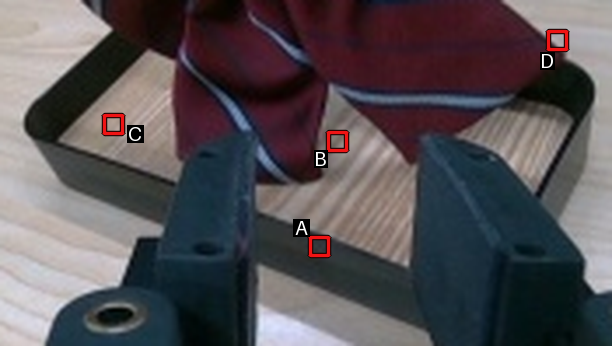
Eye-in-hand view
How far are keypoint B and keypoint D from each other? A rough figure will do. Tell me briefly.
roughly 4 inches
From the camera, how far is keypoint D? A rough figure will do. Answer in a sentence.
The depth is 12 inches.
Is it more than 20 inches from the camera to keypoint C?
nope
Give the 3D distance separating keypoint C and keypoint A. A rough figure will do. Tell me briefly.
approx 5 inches
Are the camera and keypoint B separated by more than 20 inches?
nope
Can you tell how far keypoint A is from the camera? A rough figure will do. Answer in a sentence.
I'd say 9 inches.
